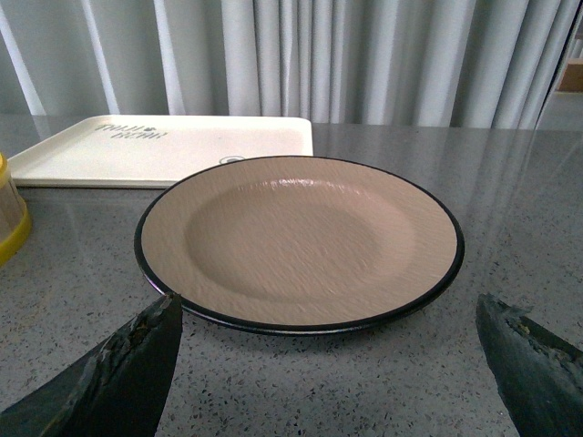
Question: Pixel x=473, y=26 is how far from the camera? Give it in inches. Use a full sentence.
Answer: The distance between the camera and pixel x=473, y=26 comes out to 22.9 inches.

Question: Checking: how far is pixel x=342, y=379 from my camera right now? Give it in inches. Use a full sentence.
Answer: The distance between the camera and pixel x=342, y=379 comes out to 7.9 inches.

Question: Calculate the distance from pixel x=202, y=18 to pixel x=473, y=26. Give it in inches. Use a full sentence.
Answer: Pixel x=202, y=18 and pixel x=473, y=26 sit about 17.5 inches from each other.

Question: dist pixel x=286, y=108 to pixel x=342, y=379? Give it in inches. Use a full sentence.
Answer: The direct distance between pixel x=286, y=108 and pixel x=342, y=379 works out to 21.1 inches.

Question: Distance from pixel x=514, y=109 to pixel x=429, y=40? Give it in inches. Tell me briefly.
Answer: Straight-line distance, pixel x=429, y=40 to pixel x=514, y=109: 7.5 inches.

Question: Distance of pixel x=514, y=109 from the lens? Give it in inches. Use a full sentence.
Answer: Pixel x=514, y=109 appears at a camera distance of 24.5 inches.

